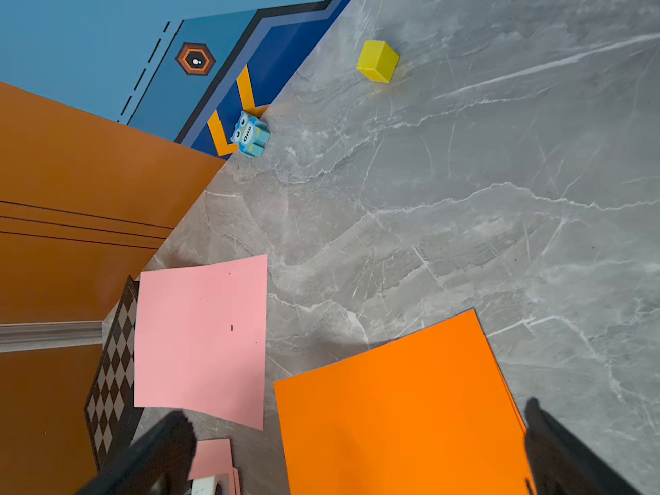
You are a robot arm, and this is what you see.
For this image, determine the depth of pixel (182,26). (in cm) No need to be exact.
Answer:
42cm.
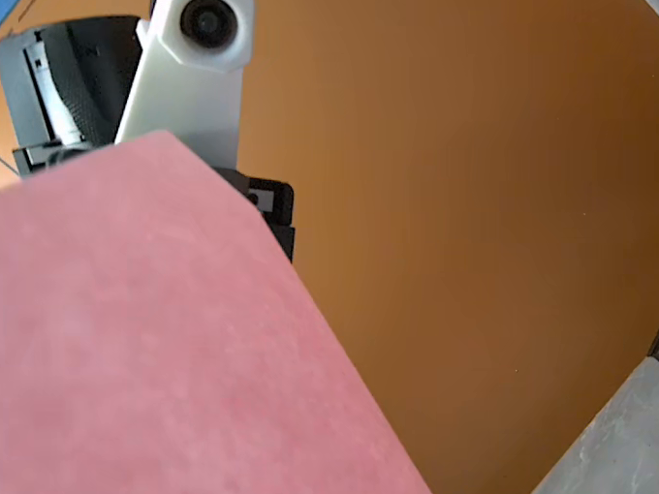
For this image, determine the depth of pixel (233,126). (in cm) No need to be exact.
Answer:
31cm.
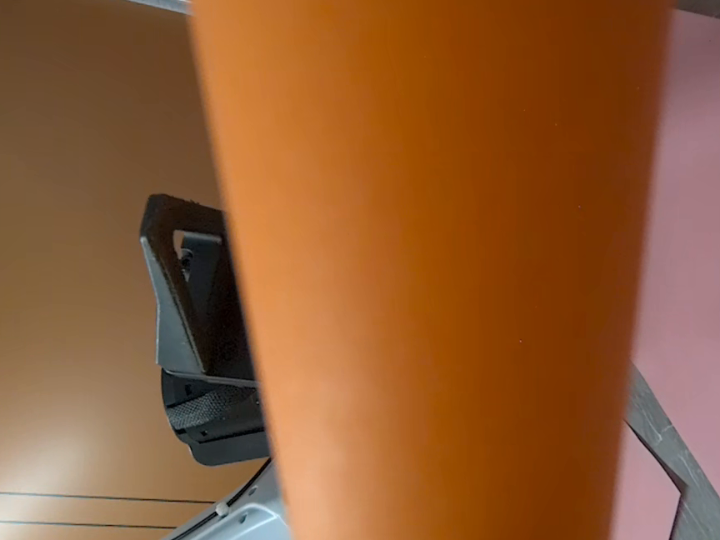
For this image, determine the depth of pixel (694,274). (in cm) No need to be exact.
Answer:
32cm.
